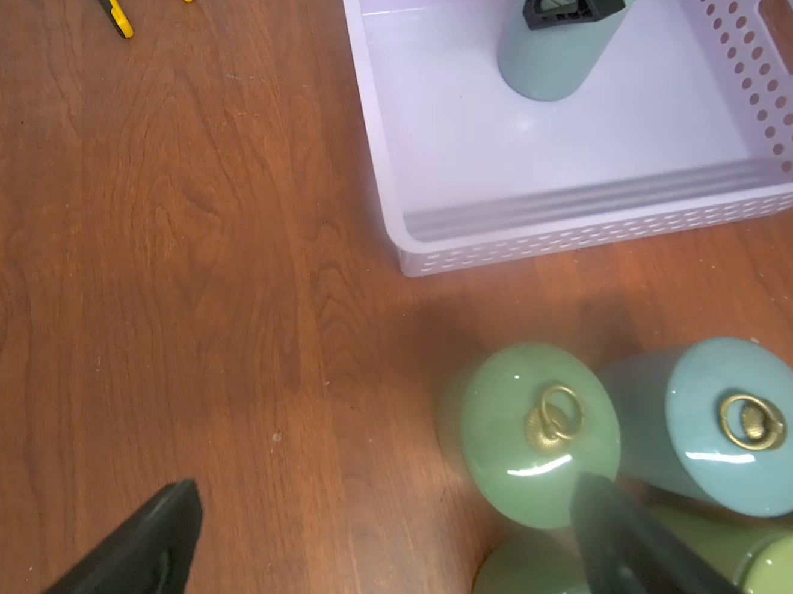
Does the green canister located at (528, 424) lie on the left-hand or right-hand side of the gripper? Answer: Right.
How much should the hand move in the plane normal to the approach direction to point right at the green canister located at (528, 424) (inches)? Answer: 2.5 in to the right, 2.3 in down.
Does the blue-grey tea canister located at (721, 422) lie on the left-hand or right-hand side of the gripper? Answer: Right.
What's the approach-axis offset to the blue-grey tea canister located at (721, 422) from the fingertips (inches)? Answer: 3.0 in.
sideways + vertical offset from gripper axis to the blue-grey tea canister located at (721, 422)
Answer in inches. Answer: 6.2 in to the right, 2.5 in down.
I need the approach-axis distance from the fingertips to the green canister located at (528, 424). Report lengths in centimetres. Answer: 7.2 cm.
